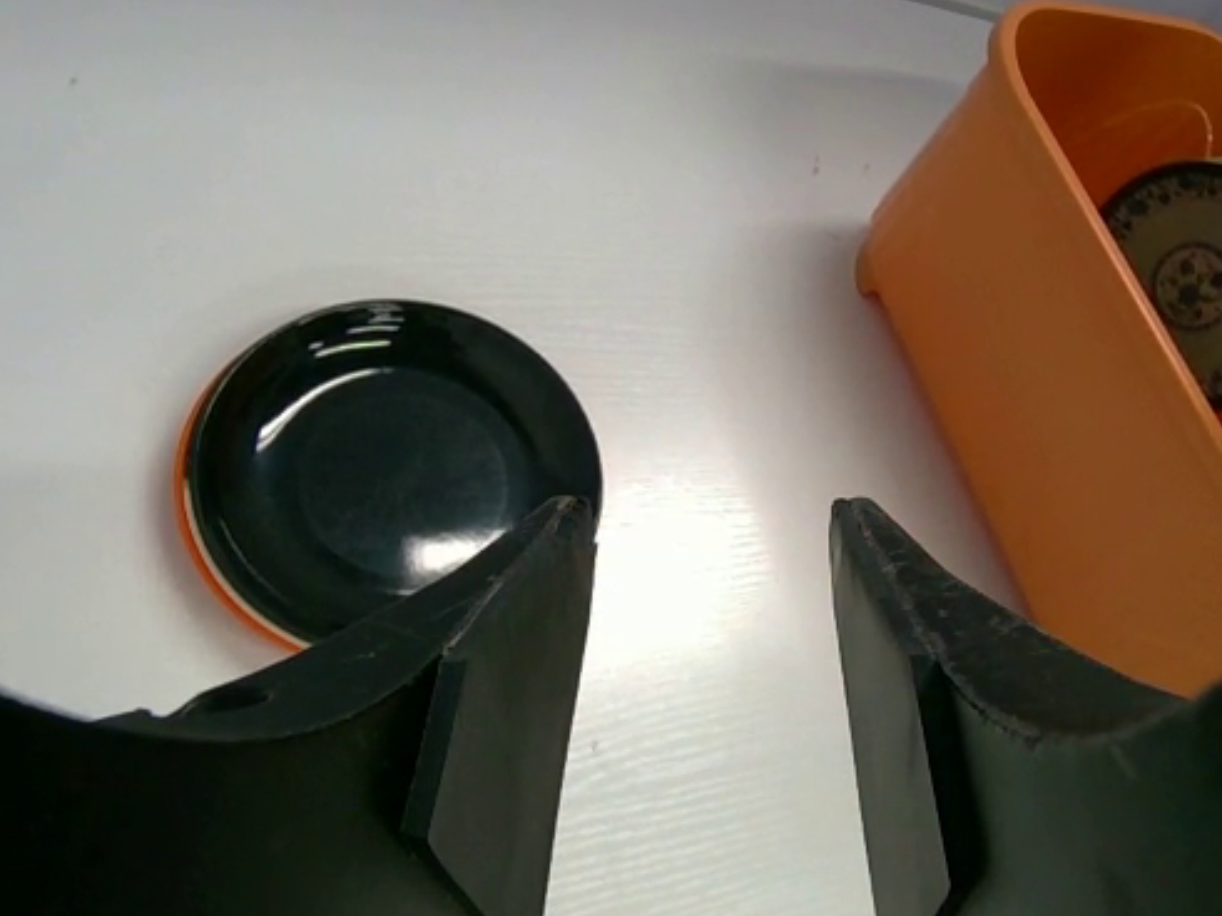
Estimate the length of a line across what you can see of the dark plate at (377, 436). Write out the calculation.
Physical size: about 14.9 cm
Edges: (184, 536), (551, 369)
Size in pixels = sqrt((551 - 184)^2 + (536 - 369)^2) = 403 px
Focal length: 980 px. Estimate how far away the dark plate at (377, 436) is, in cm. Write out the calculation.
Depth = focal length * physical size / size in pixels = 980 * 14.9 / 403 = 36.2 cm
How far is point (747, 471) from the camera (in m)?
0.473
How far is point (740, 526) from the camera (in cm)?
45.7
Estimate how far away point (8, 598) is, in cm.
31.1
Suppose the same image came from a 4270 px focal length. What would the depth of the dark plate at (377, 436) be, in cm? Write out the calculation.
Depth = focal length * physical size / size in pixels = 4270 * 14.9 / 403 = 157.9 cm
